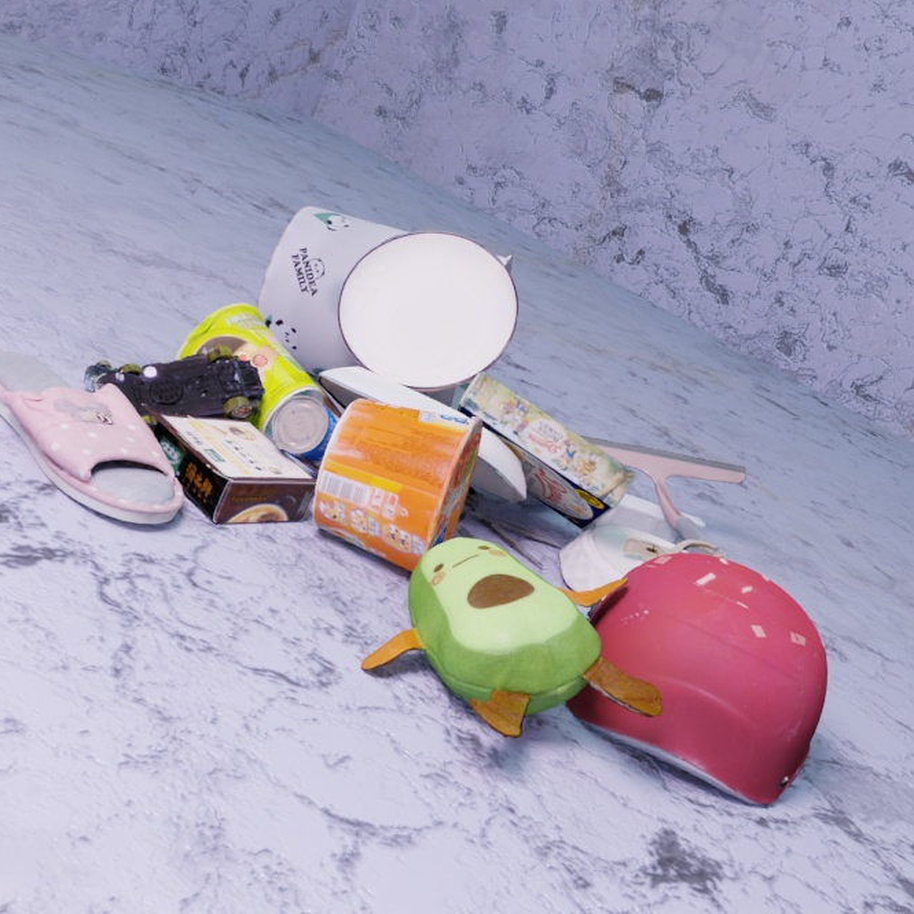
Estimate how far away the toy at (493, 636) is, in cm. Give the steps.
Endpoints: (399, 632), (662, 710)
Real size ~ 20.7 cm
Size in pixels = sqrt((662 - 399)**2 + (710 - 632)**2) = 274 px
Focal length ~ 1260 px
Distance from the camera = focal length * real size / size in pixels = 1260 * 20.7 / 274 = 95.2 cm
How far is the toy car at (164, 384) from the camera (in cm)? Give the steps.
Endpoints: (88, 386), (260, 378)
Real size ~ 15.7 cm
Size in pixels = sqrt((260 - 88)**2 + (386 - 378)**2) = 172 px
Distance from the camera = focal length * real size / size in pixels = 1260 * 15.7 / 172 = 115.0 cm
